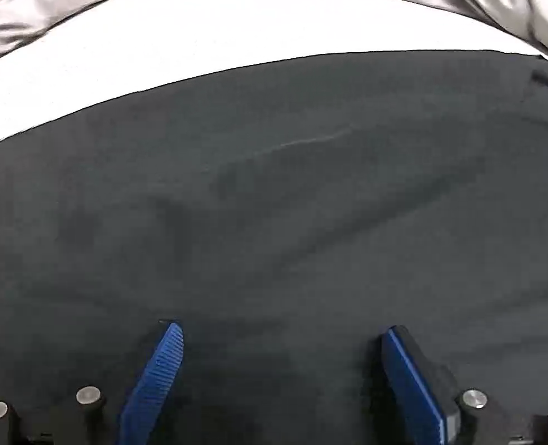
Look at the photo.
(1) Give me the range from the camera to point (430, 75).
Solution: roughly 0.24 meters
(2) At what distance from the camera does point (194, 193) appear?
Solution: roughly 0.16 meters
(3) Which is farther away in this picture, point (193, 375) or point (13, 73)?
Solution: point (13, 73)
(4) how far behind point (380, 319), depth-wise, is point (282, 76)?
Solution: roughly 0.10 meters
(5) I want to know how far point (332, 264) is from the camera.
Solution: roughly 0.14 meters
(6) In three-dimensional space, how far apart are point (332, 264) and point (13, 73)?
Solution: roughly 0.35 meters
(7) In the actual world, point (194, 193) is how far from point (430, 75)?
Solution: roughly 0.21 meters
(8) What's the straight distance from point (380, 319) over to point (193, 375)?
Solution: roughly 0.07 meters
